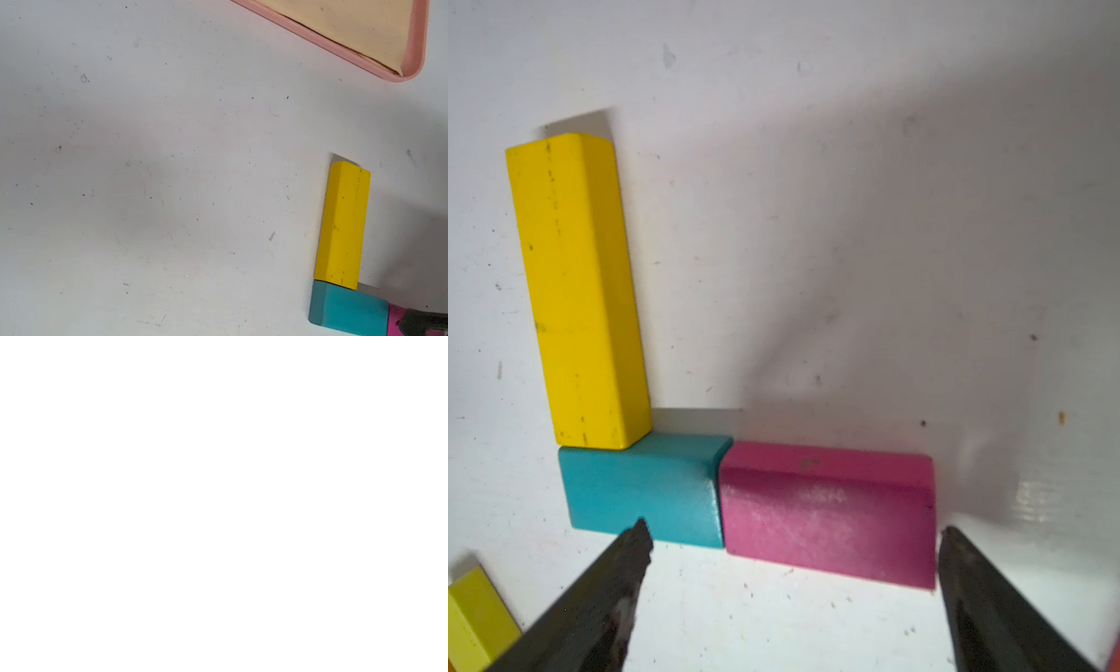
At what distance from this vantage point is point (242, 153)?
25.5cm

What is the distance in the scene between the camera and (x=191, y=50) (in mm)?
256

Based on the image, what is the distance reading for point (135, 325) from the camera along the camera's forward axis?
0.198 m

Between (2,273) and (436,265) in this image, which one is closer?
(2,273)

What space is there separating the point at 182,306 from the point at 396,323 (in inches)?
6.58

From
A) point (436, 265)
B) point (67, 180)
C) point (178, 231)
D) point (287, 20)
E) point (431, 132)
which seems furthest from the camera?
point (431, 132)

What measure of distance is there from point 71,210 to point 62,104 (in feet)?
0.211

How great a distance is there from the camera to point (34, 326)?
0.175m

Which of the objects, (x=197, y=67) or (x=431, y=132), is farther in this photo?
(x=431, y=132)

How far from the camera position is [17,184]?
7.39 inches

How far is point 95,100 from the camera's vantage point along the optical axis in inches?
8.61

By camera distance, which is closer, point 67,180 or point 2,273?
point 2,273

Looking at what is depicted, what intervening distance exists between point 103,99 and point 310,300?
0.664 ft

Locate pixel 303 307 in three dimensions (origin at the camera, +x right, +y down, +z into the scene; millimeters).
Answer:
(58, 98, 249)

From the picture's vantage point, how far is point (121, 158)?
21.7 centimetres

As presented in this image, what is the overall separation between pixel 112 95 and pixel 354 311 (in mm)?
224

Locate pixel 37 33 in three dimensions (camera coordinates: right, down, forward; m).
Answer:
(-0.121, -0.080, 0.212)

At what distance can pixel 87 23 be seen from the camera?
22.8 cm

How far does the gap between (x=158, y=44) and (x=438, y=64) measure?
289 mm

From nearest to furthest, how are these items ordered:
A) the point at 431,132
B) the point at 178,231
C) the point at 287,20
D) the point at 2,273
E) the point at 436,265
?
the point at 2,273, the point at 178,231, the point at 287,20, the point at 436,265, the point at 431,132

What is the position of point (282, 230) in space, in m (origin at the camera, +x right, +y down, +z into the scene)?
(0.043, 0.045, 0.255)

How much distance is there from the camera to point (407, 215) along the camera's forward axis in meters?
0.310

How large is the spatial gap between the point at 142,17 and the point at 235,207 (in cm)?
14.4
